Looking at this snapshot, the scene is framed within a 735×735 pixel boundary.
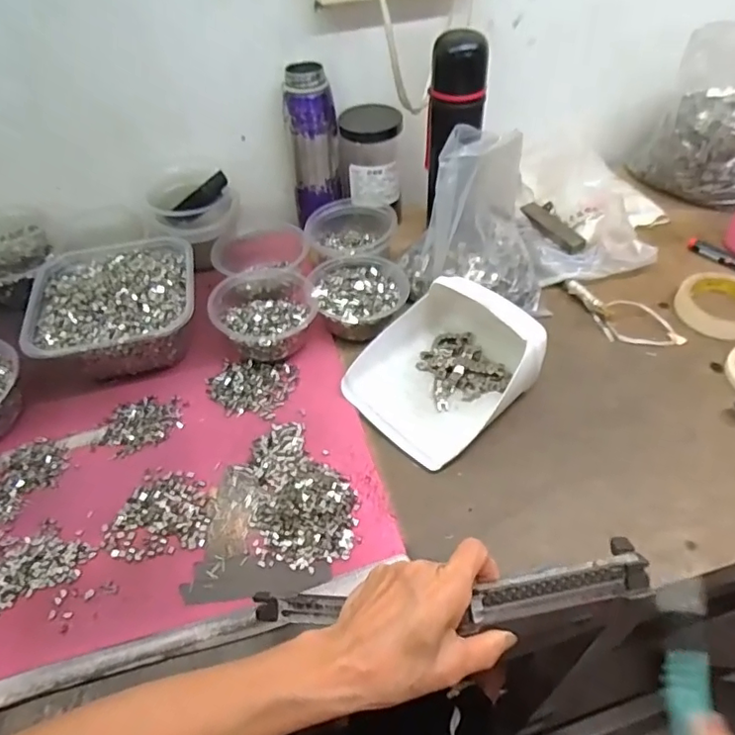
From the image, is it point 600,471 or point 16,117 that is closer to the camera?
point 600,471

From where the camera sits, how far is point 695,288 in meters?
0.661

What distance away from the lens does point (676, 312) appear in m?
0.654

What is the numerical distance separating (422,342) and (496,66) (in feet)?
1.360

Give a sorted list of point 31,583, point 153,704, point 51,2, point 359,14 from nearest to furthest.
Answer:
point 153,704 < point 31,583 < point 51,2 < point 359,14

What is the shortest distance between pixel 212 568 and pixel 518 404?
338mm

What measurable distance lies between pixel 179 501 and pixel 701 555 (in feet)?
1.506

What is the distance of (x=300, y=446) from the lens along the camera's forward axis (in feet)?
1.786

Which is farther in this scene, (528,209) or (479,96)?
(528,209)

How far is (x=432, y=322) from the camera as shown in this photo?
0.645 m

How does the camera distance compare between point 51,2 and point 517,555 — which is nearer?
point 517,555

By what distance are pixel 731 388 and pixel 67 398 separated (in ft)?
2.297

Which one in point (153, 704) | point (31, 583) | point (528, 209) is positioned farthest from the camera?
point (528, 209)

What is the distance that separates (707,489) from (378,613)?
347 mm

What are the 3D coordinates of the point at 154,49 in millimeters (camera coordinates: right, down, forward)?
(-250, -374, 654)

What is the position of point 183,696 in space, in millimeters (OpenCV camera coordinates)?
(-101, 182, 310)

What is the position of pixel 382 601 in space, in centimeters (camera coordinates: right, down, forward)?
(0.9, 14.7, 34.9)

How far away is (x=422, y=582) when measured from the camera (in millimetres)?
345

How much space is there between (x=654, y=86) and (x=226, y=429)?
828 millimetres

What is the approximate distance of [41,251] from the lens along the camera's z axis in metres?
0.688

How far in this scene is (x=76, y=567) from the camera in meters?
0.475

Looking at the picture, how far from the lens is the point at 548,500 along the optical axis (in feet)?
1.681

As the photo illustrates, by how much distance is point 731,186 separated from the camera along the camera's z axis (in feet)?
2.500
